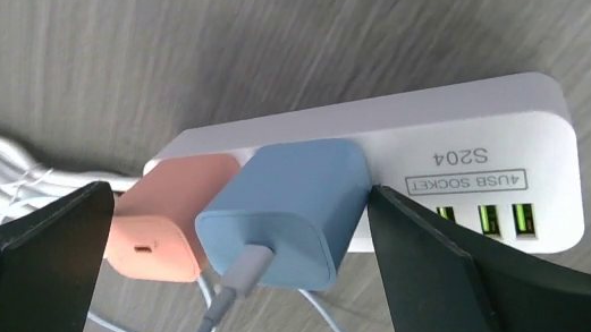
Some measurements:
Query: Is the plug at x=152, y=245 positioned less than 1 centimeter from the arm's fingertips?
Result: no
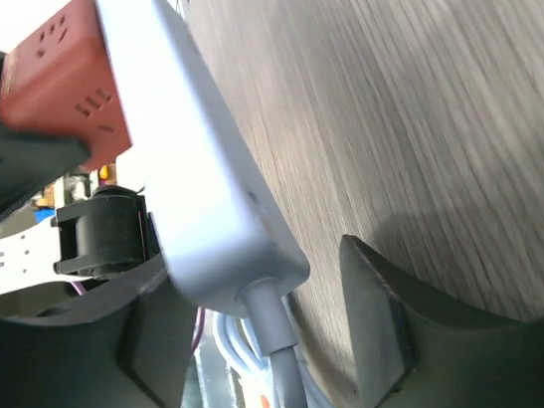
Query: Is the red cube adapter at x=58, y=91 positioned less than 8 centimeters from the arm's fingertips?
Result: no
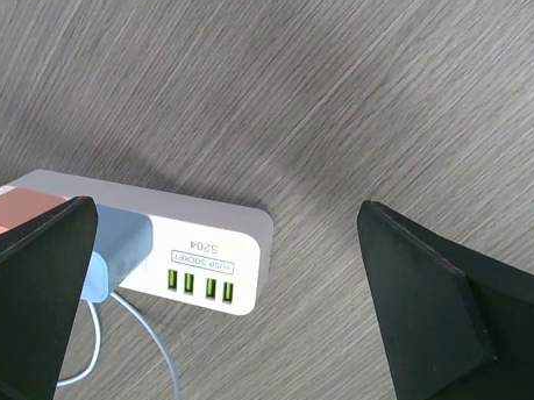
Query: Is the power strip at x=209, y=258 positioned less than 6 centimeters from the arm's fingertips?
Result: no
